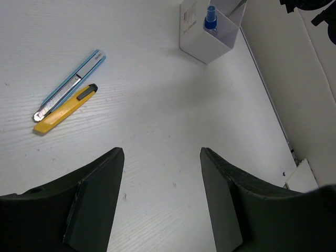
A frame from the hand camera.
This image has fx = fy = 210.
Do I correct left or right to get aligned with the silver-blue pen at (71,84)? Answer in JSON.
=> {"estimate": "left"}
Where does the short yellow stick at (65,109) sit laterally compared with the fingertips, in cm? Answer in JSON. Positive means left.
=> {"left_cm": 12.7}
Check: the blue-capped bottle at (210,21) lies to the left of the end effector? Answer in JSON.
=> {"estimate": false}
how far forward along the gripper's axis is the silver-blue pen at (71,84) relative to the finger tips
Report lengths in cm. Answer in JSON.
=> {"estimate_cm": 14.1}
